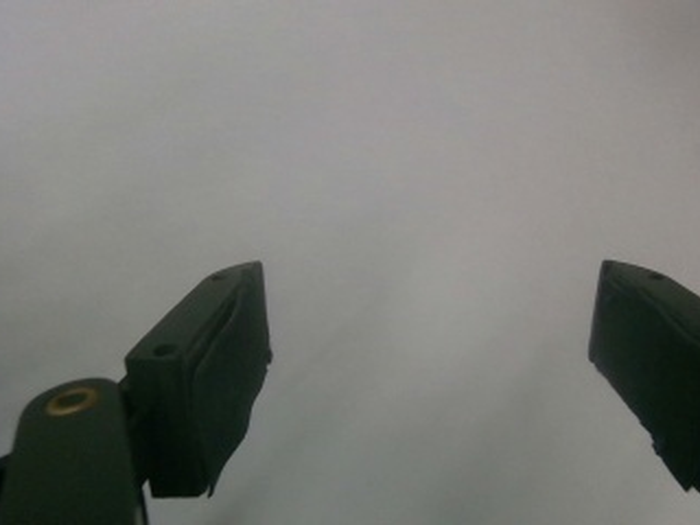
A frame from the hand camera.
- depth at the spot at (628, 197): 0.210 m
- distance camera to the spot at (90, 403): 0.065 m
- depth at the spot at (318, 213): 0.187 m
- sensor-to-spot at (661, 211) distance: 0.211 m
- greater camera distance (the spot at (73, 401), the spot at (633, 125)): the spot at (633, 125)
